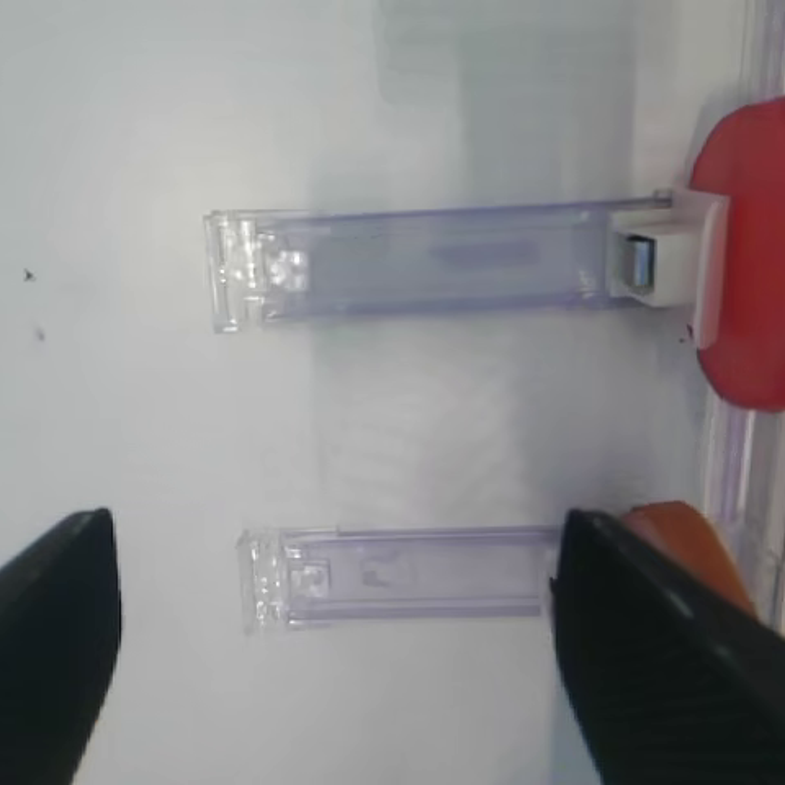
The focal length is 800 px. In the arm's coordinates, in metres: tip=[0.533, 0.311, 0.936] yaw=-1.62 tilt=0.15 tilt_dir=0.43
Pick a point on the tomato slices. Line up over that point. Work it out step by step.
Tomato slices: at (776, 254)
Spot straight below the gripper: (362, 329)
Error right in the picture ≈ 0.099 m
Error up in the picture ≈ 0.033 m
Picture right, in the arm's axes = (cos(yaw), sin(yaw)) = (cos(-1.62), sin(-1.62)) = (-0.049, -0.999)
Picture up, in the arm's axes = (-sin(yaw), cos(yaw)) = (0.999, -0.049)
Move = error right × picture right + error up × picture up = 0.099 × (-0.049, -0.999) + 0.033 × (0.999, -0.049) = (0.028, -0.101) m
Target = tip + move = (0.533, 0.311) + (0.028, -0.101) = (0.561, 0.210) m
Distance to move = √(0.028² + (-0.101)²) = 0.105 m
Lined up already (within 0.02 m)? 0.105 ≥ 0.02, so no
